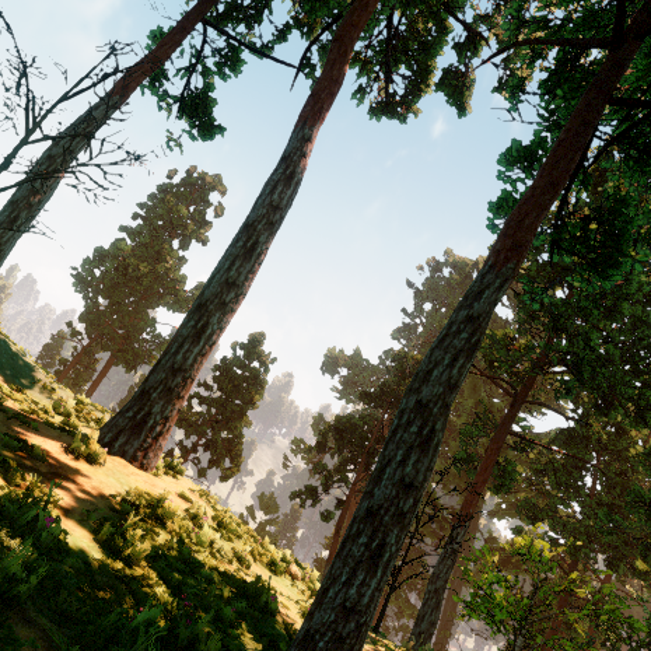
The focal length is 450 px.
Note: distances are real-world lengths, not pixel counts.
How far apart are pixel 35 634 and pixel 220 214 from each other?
190 feet

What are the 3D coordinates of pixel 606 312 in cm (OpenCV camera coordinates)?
(1589, -71, 2763)

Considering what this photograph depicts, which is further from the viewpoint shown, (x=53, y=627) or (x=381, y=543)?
(x=381, y=543)

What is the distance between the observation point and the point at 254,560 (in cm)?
978

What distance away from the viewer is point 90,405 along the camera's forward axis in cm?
1233

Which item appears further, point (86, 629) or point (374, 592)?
point (374, 592)

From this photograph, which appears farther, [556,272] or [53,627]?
[556,272]

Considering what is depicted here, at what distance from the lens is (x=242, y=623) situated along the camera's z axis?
6.04 m

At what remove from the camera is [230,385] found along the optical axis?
37.9 m

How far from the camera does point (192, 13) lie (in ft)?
51.6

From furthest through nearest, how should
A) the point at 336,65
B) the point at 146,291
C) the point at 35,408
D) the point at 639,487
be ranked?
the point at 146,291 > the point at 639,487 > the point at 336,65 > the point at 35,408

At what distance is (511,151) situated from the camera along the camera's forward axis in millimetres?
9561

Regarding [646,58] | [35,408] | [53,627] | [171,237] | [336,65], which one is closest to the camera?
[53,627]

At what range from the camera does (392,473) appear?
5326 mm

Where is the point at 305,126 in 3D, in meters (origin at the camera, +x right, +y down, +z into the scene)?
(-0.63, -5.75, 13.00)

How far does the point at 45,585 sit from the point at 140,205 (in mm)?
57373

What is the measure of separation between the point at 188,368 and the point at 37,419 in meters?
3.28

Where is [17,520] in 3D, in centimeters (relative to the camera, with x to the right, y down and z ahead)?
(-290, 183, 390)

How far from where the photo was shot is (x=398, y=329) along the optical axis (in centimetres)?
7232

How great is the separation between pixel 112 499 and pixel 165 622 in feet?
9.35

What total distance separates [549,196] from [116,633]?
7.84 meters

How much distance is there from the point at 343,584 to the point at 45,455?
4980 millimetres

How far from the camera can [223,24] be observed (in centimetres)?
2173
